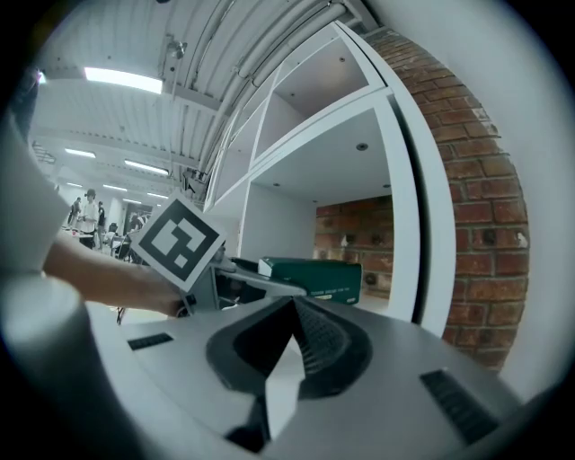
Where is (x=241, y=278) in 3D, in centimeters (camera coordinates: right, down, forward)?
(-4.9, 4.9, 12.7)

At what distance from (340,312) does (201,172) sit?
3.52m

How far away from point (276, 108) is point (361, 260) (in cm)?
52.4

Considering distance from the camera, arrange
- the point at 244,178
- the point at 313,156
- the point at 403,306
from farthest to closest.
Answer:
the point at 244,178 > the point at 313,156 > the point at 403,306

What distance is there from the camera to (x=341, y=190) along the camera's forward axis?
0.28 meters

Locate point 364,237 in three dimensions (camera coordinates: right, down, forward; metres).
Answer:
(0.218, 0.025, 0.374)

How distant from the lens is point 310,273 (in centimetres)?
17.0

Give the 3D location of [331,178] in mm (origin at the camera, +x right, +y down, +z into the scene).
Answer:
(76, -93, 234)

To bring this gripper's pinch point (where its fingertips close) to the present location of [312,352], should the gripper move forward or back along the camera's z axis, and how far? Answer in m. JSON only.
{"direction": "back", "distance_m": 0.033}

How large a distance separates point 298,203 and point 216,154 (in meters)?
2.43

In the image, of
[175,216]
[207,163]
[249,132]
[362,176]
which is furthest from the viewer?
[207,163]

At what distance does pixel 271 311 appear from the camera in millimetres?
79

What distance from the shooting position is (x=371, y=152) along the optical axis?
0.15m

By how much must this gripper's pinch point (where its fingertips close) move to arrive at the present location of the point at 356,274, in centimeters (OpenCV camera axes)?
(11.1, 1.9, 9.0)

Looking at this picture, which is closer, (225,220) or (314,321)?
(314,321)

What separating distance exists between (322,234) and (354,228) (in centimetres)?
12.6

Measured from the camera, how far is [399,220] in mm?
72

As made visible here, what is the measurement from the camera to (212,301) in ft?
0.38

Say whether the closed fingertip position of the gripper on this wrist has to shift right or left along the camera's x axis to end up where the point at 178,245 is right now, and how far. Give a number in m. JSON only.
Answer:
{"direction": "left", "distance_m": 0.088}

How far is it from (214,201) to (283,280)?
1.955ft

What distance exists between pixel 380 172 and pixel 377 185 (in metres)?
0.05

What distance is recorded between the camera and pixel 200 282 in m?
0.11

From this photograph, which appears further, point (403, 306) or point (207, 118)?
point (207, 118)

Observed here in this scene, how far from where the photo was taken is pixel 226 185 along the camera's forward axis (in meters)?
0.63

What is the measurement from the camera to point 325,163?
19.5 cm

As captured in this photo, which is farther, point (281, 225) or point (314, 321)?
point (281, 225)

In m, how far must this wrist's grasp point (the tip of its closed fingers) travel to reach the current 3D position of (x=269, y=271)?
0.06
